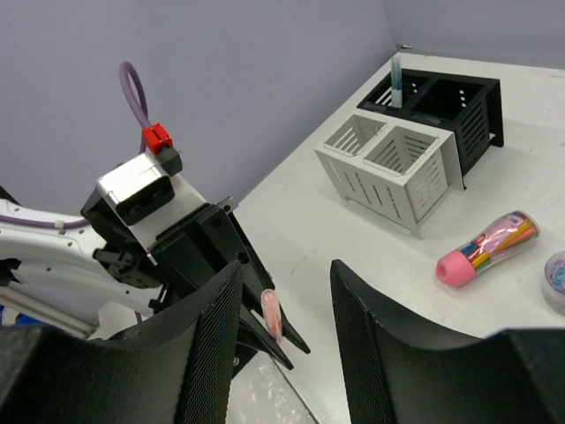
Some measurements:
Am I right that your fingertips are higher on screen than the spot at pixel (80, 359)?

yes

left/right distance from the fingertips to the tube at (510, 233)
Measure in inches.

11.0 in to the right

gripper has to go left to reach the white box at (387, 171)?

no

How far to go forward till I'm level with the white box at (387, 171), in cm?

26.6 cm

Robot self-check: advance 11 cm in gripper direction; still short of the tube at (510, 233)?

yes

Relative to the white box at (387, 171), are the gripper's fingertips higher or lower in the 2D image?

lower

